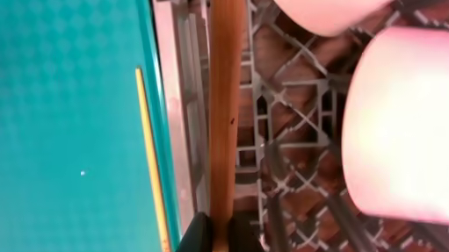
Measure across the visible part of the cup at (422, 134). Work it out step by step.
True size: about 10.1 cm
Opposite edges: (414, 220), (433, 30)
Size in pixels = sqrt((433 - 414)^2 + (220 - 30)^2) = 191 px
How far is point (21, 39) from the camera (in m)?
0.259
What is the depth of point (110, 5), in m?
0.244
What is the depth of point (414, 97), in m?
0.134
